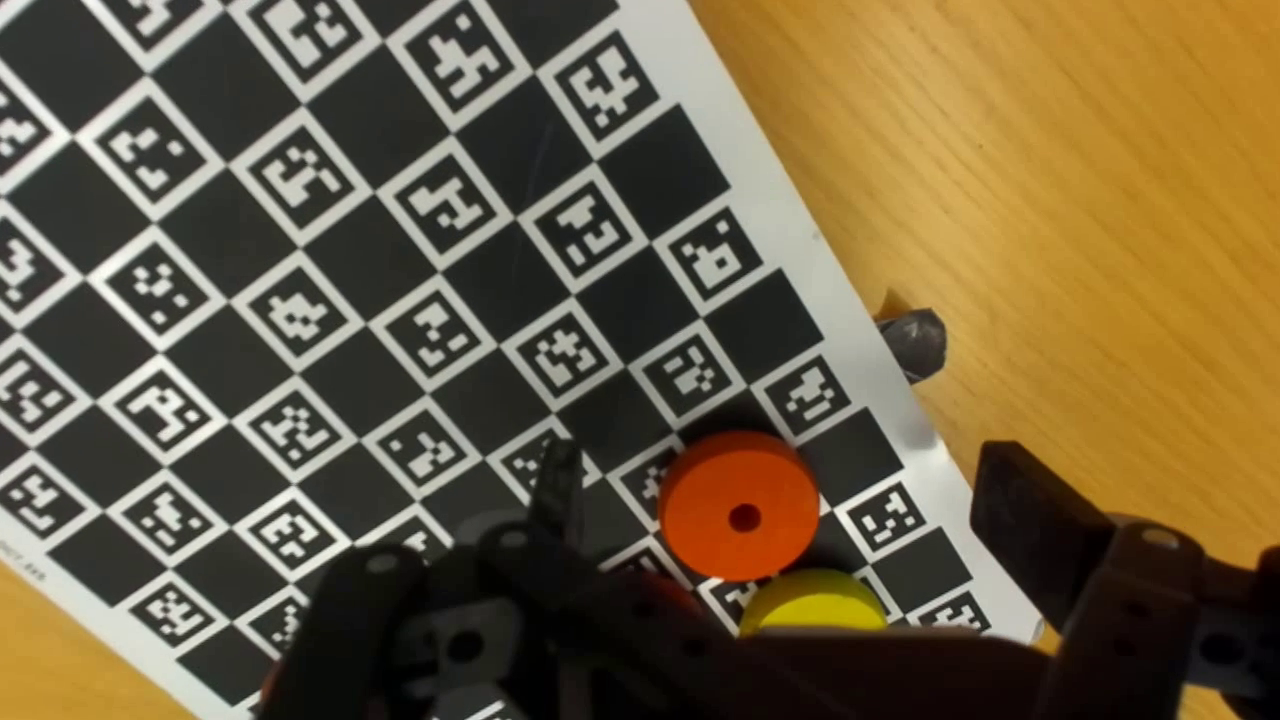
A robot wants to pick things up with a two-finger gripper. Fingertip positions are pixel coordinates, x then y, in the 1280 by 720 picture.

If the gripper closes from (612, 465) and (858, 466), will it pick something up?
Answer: Yes

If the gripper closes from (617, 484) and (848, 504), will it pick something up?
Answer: Yes

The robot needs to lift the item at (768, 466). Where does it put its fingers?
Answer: [[615, 531], [857, 461]]

